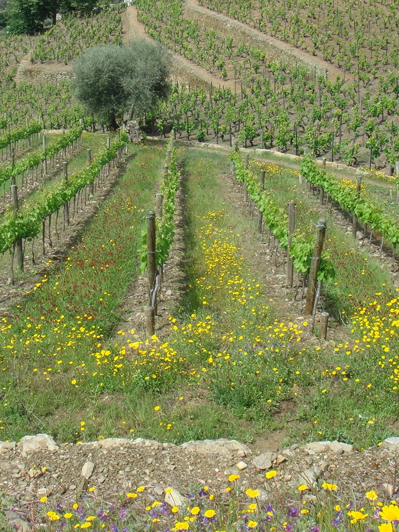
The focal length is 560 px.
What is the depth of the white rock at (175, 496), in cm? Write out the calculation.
Opposite edges: (164, 499), (186, 499)
True size: about 19.1 cm
Size in pixels = 186 - 164 = 22 px
Depth = focal length * true size / size in pixels = 560 * 19.1 / 22 = 486.2 cm
